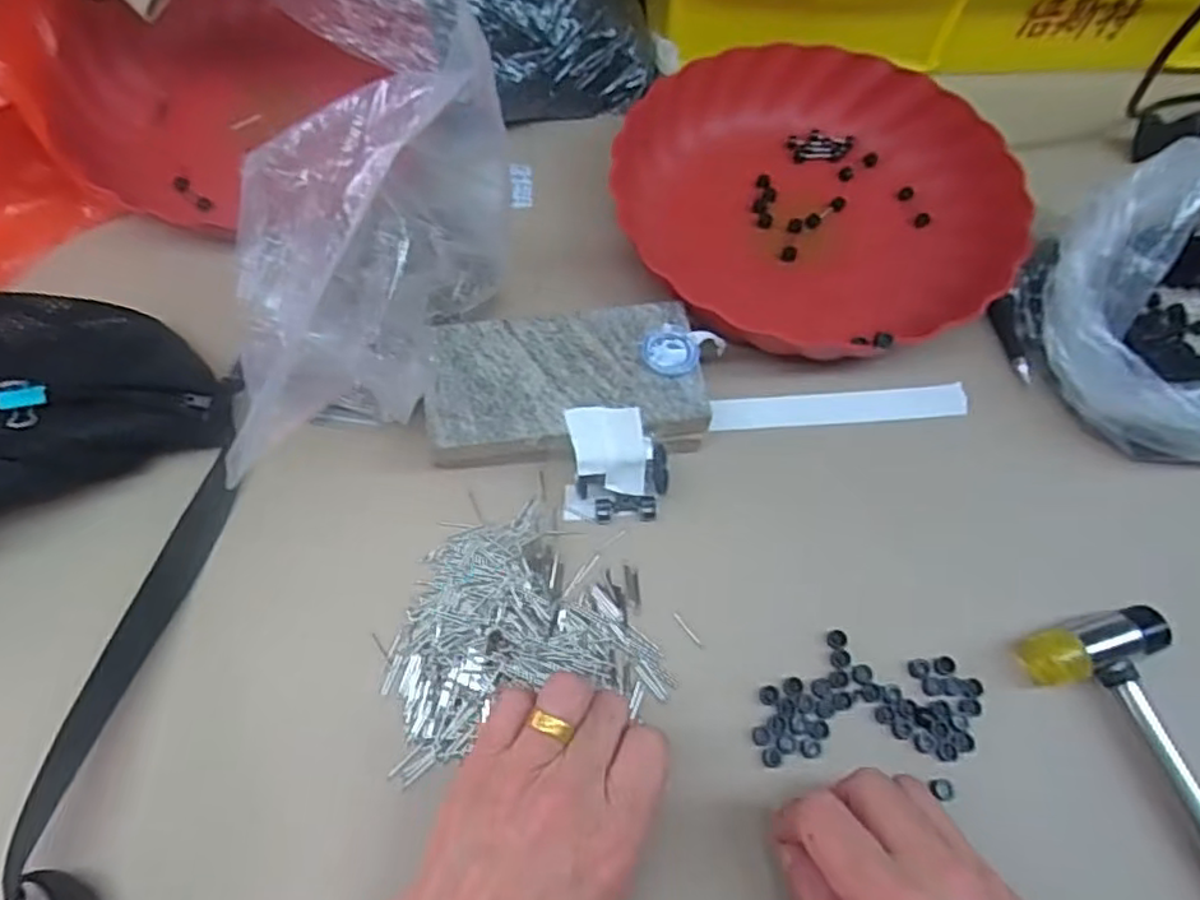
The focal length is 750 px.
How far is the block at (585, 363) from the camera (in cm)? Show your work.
Edge pixels: (423, 399), (704, 379)
Physical size ≈ 15.8 cm
Size in the image = sqrt((704 - 423)^2 + (399 - 379)^2) = 282 px
Distance = focal length * physical size / size in the image = 750 * 15.8 / 282 = 42.0 cm
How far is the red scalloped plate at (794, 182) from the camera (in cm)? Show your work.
Edge pixels: (613, 201), (1033, 201)
Physical size ≈ 26.6 cm
Size in the image = 1033 - 613 = 420 px
Distance = focal length * physical size / size in the image = 750 * 26.6 / 420 = 47.5 cm
